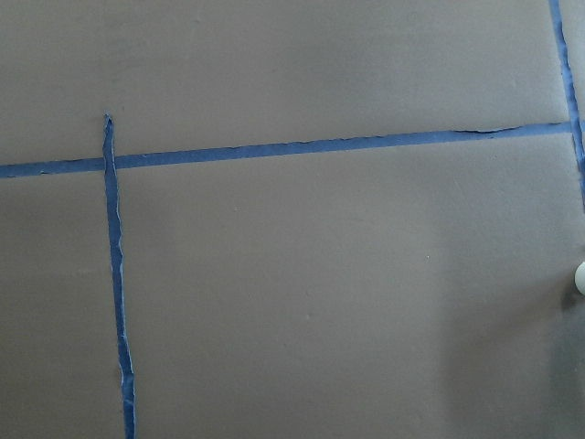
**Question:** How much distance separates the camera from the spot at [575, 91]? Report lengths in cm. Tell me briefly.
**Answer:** The z-distance from the camera to the spot at [575, 91] is 38.4 cm.

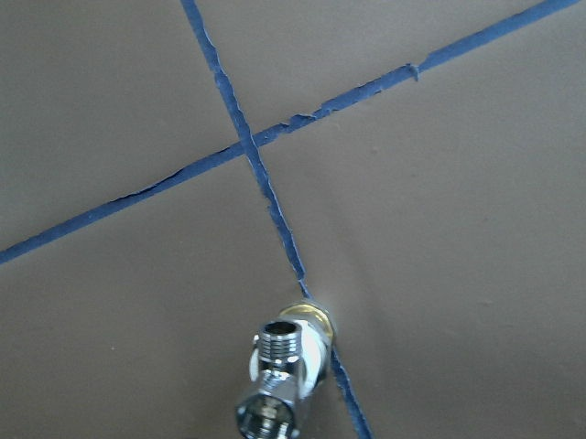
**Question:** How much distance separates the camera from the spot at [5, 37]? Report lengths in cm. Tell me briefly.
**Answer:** The z-distance from the camera to the spot at [5, 37] is 34.3 cm.

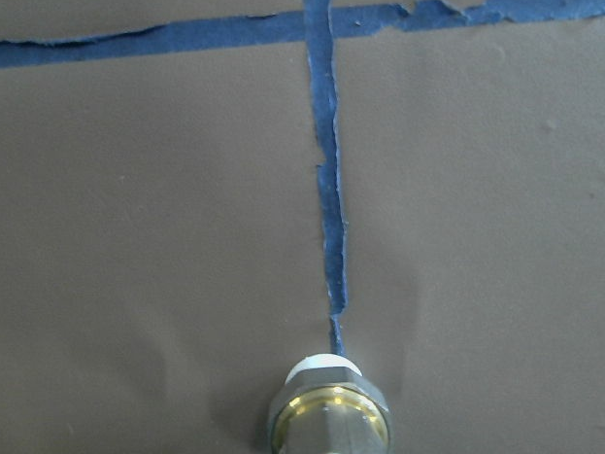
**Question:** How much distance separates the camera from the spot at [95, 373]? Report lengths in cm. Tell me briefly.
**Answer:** The z-distance from the camera to the spot at [95, 373] is 17.5 cm.

